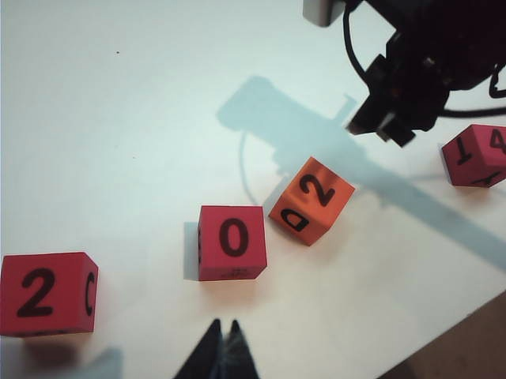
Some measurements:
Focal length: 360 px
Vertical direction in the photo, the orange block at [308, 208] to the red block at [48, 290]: down.
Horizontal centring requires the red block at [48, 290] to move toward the right.
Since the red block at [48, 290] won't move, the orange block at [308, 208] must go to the left in the image to meet it.
